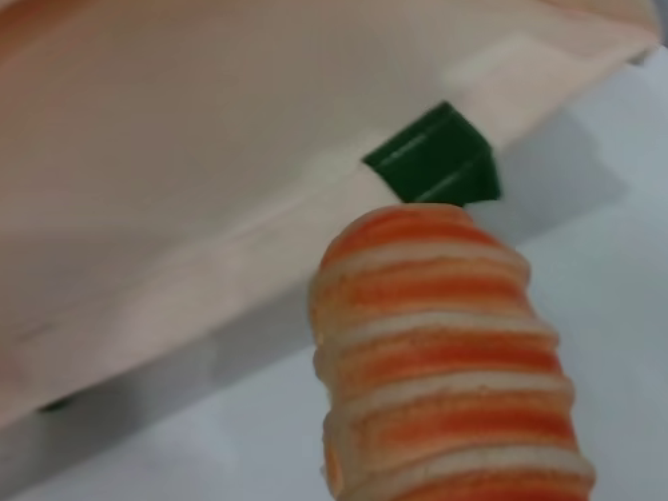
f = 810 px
Question: Range to the surface at (x=301, y=418)? I need it in m.
Answer: The surface at (x=301, y=418) sits about 0.302 m away.

Question: Next, the distance between the surface at (x=14, y=430) and the surface at (x=301, y=418). I need it in m.
Answer: Around 0.104 m, point to point.

Question: Please tell me the depth of the surface at (x=661, y=159) as seen from the camera. I need it in m.
Answer: The surface at (x=661, y=159) sits about 0.376 m away.

Question: Can you tell me whether the surface at (x=147, y=257) or the surface at (x=547, y=138) is closer to the camera?
Answer: Pretty sure it's the surface at (x=147, y=257).

Question: How far is the surface at (x=191, y=346) from me, looking through this camera? I need it in m.
Answer: It's about 0.314 m away.

Question: Work out how far the surface at (x=14, y=430) is from the camera's viewpoint. I need it in m.
Answer: The depth is 0.293 m.

Question: what is distance between the surface at (x=661, y=159) and the surface at (x=547, y=138)
I need it in m.
Answer: I'd say 0.052 m.

Question: Compute the depth of the surface at (x=589, y=448) in camera coordinates. I need it in m.
Answer: Around 0.303 m.

